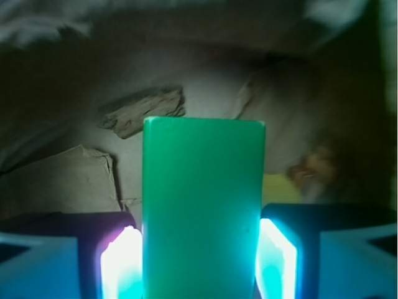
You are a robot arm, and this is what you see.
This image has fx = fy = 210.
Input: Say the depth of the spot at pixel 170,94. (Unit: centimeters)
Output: 15.1cm.
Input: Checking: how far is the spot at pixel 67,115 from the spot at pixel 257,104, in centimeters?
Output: 14.2cm.
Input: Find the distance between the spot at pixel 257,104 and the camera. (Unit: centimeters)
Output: 15.1cm.
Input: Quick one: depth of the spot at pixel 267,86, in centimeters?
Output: 14.9cm.
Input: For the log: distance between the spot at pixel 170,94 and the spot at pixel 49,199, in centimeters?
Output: 12.8cm.
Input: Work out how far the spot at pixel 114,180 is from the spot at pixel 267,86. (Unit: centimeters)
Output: 13.6cm.
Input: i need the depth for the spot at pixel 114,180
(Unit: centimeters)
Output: 15.8cm.
